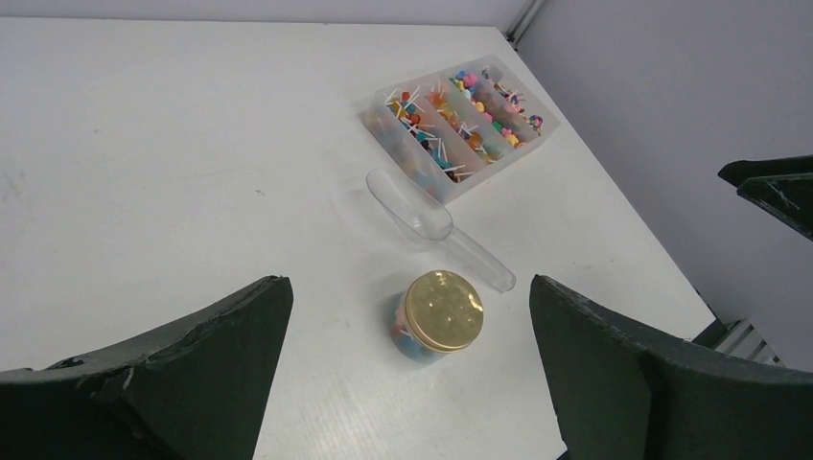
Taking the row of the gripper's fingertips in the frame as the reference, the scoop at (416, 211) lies above it.
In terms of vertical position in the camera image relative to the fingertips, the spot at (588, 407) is further down.
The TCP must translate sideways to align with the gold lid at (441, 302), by 0.03 m to the right.
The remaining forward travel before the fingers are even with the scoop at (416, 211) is 0.30 m.
